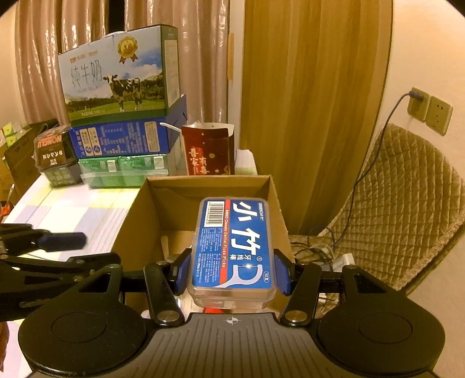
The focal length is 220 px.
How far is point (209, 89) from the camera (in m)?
1.184
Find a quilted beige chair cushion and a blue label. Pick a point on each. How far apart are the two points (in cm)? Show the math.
Quilted beige chair cushion: pixel (407, 186), depth: about 42.3 cm
Blue label: pixel (234, 250), depth: about 12.8 cm
Difference across the image: about 45.6 cm
Depth difference = 42.3 - 12.8 = 29.5 cm
Total distance = sqrt(difference across the image^2 + depth difference^2) = sqrt(45.6^2 + 29.5^2) = 54.3 cm
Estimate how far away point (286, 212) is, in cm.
82.9
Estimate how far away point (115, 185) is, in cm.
48.5
